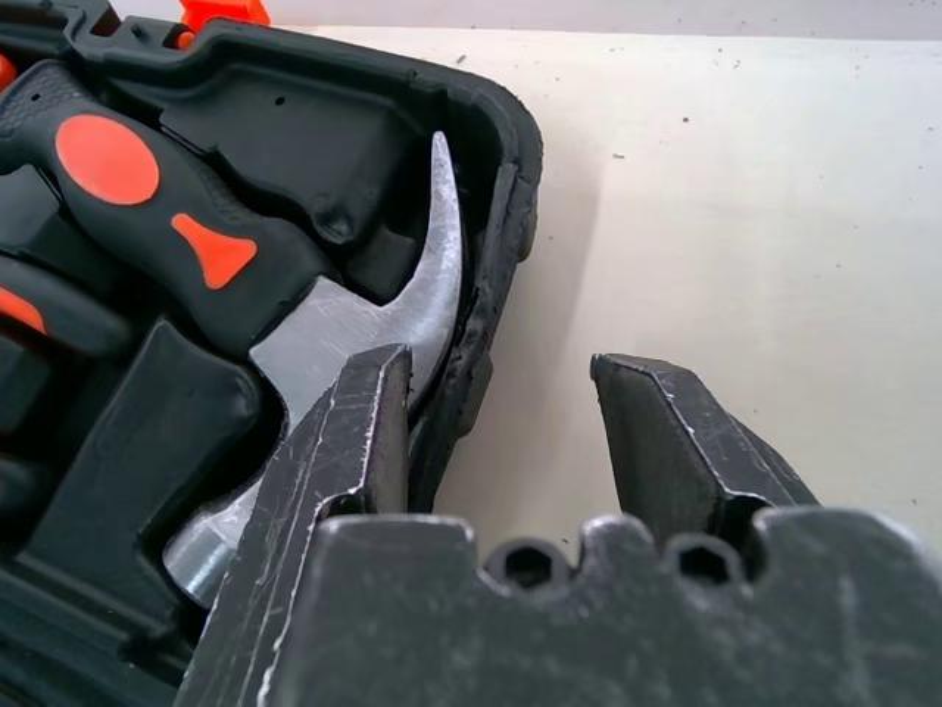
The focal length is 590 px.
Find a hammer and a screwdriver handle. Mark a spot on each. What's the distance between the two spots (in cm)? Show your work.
Hammer: at (253, 280), depth ~ 12.5 cm
Screwdriver handle: at (155, 206), depth ~ 13.2 cm
Gap in the image plane ~ 3.1 cm
Depth gap = 13.2 - 12.5 = 0.7 cm
Total distance = sqrt(gap in the image plane**2 + depth gap**2) = sqrt(3.1**2 + 0.7**2) = 3.2 cm
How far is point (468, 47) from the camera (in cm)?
17.9
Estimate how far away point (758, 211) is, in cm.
14.2
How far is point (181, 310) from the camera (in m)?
0.130
